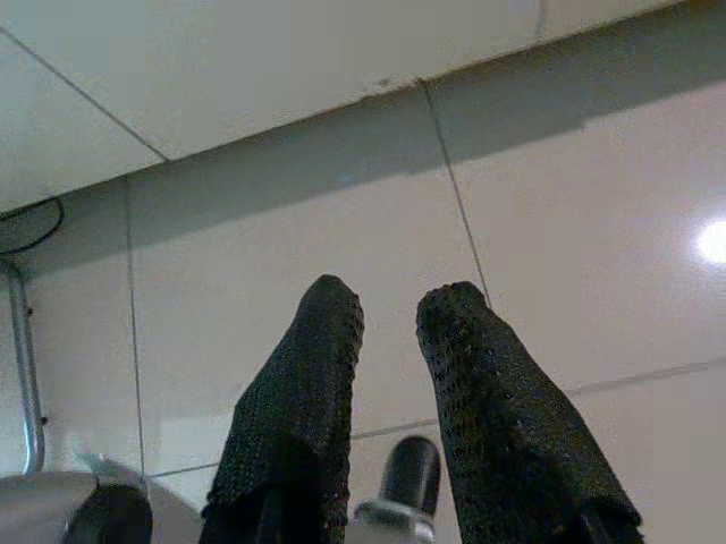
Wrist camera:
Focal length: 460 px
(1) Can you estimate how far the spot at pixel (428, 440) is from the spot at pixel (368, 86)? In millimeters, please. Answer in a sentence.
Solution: distance from the spot at pixel (368, 86) to the spot at pixel (428, 440) is roughly 505 mm
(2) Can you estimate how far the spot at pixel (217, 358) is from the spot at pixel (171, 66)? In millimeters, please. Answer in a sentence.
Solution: distance from the spot at pixel (171, 66) to the spot at pixel (217, 358) is roughly 429 mm
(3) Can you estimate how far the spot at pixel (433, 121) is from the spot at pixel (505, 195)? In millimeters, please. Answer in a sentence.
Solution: distance from the spot at pixel (505, 195) to the spot at pixel (433, 121) is roughly 171 mm
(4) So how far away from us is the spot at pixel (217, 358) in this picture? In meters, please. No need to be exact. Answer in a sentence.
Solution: The spot at pixel (217, 358) sits 0.72 m from the camera.
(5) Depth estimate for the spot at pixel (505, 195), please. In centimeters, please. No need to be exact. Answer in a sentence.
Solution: Seen from the camera, the spot at pixel (505, 195) lies at a depth of 68 cm.
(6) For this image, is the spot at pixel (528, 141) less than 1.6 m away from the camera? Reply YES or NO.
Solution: YES
